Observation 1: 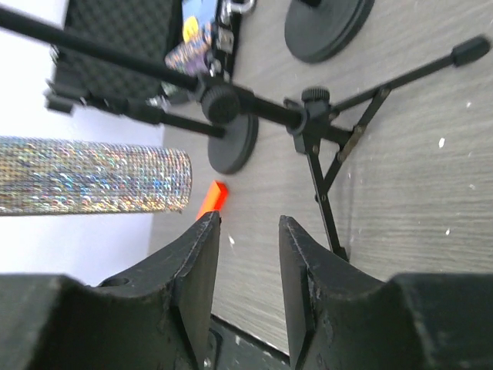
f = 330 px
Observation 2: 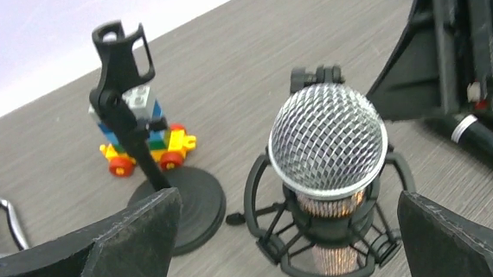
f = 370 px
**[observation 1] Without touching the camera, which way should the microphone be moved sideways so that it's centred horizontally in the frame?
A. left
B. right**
B. right

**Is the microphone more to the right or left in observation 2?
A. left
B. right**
B. right

